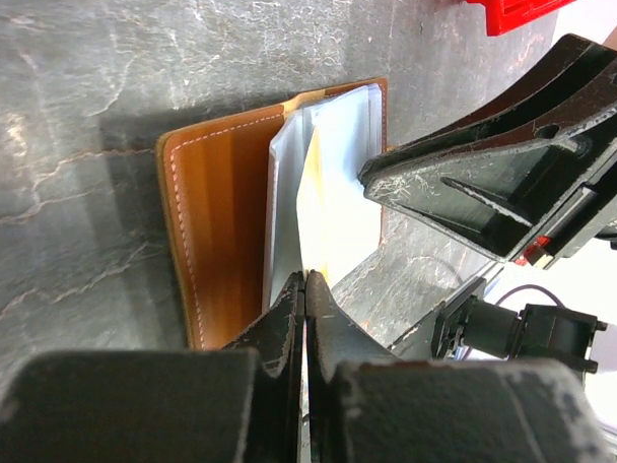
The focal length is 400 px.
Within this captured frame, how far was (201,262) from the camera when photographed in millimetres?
133

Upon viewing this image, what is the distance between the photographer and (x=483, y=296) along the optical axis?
603 millimetres

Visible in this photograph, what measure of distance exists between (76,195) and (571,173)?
191mm

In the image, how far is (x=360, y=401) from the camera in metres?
0.031

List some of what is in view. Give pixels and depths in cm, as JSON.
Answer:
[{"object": "card", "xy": [320, 203], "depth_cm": 17.5}]

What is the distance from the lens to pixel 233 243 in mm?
145

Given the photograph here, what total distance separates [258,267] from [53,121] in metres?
0.088

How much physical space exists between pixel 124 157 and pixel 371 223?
14.8cm

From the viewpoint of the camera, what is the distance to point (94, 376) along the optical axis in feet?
0.107

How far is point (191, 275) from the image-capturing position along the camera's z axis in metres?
0.131

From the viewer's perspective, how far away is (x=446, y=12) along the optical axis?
0.271 m

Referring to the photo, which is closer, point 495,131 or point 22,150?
point 22,150

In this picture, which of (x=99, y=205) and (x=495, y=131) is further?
(x=495, y=131)

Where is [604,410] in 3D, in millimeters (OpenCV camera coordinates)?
(482, 292, 640)

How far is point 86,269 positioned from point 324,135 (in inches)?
4.14

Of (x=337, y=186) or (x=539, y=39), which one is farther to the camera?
(x=539, y=39)

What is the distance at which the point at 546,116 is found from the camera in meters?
0.172

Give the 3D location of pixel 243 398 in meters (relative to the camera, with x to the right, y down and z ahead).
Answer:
(-0.005, 0.013, 0.032)
